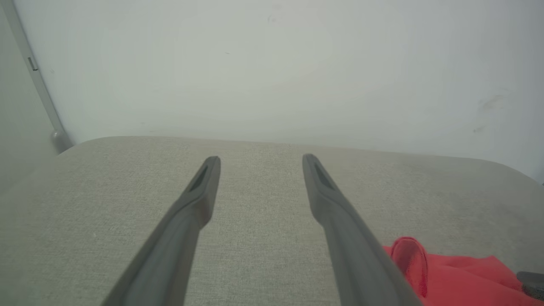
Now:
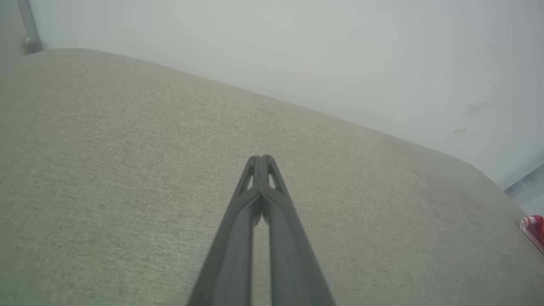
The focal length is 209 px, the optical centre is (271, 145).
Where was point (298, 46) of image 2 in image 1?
[294, 88]
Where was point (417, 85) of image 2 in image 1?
[420, 96]
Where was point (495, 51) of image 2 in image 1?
[490, 45]
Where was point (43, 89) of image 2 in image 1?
[75, 191]
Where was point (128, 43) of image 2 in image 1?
[142, 119]
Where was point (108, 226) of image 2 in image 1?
out of view
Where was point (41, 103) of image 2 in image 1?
[74, 207]
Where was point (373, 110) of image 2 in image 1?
[382, 129]
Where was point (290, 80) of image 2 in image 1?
[293, 120]
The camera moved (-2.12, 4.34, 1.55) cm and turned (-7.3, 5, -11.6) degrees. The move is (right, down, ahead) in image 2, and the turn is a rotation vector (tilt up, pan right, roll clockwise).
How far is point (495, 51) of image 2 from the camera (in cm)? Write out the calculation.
In image 1: (490, 45)
Lens distortion: too large to triangulate
Depth by eye ≈ 57.1 cm
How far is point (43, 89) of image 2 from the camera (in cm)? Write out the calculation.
In image 1: (75, 191)
Lens distortion: too large to triangulate
Depth by eye ≈ 25.7 cm
